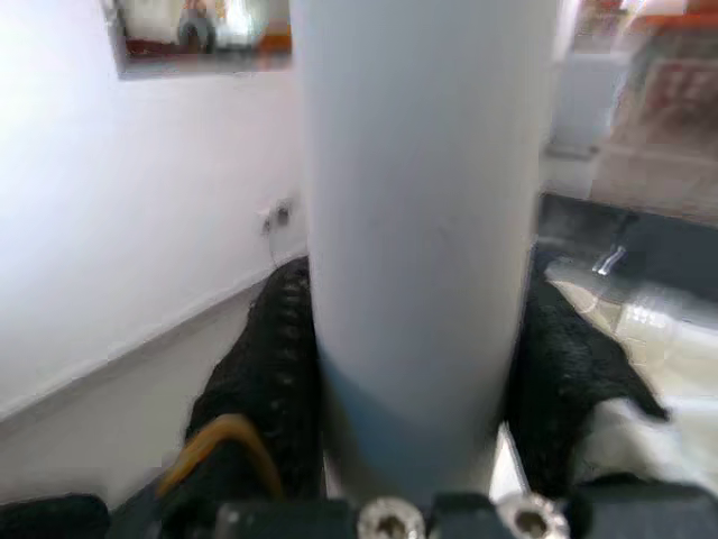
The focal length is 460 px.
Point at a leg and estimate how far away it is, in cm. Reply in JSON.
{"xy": [416, 202], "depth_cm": 5.5}
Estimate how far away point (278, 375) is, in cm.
6.3
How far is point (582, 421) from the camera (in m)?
0.059
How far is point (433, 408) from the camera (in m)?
0.064
